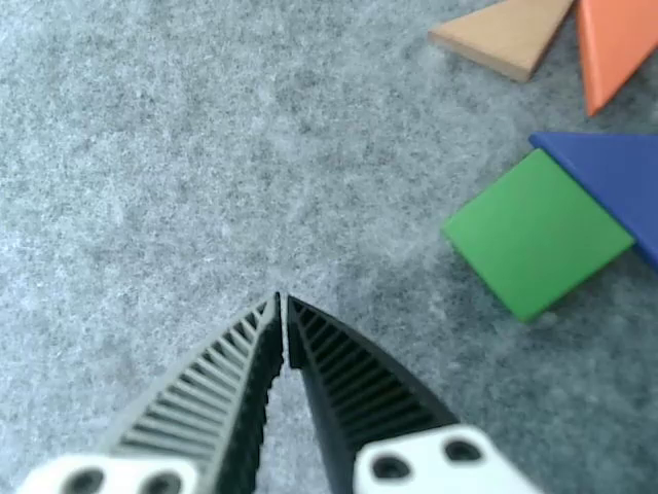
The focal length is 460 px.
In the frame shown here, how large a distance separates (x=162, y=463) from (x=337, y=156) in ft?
0.363

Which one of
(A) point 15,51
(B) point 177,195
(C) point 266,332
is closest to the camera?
(C) point 266,332

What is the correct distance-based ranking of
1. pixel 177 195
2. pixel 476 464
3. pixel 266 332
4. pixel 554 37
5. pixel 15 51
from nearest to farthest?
pixel 476 464 → pixel 266 332 → pixel 554 37 → pixel 177 195 → pixel 15 51

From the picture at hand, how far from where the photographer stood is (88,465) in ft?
0.235

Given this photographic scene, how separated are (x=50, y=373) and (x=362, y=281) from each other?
122 millimetres

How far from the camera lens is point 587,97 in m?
0.133

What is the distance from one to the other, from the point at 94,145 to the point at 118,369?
0.288 ft

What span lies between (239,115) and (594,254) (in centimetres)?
12.3

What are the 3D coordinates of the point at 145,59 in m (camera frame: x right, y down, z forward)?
(-0.072, -0.075, 0.184)

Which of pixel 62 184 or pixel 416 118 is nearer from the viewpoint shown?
pixel 416 118

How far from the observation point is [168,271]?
0.547 feet

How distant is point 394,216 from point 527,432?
0.073 meters

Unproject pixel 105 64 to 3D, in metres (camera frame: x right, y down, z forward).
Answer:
(-0.090, -0.074, 0.188)

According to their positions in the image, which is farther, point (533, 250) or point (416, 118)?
point (416, 118)

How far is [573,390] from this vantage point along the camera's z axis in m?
0.129

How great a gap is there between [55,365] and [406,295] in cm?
13.3

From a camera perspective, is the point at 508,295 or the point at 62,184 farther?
the point at 62,184

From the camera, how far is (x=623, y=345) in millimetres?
128

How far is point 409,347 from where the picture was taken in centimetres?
14.2

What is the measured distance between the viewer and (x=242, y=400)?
0.283 feet

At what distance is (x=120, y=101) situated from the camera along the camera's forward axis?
18.4 cm

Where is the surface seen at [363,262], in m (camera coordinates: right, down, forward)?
(0.012, 0.005, 0.149)

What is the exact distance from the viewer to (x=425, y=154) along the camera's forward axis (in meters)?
0.149
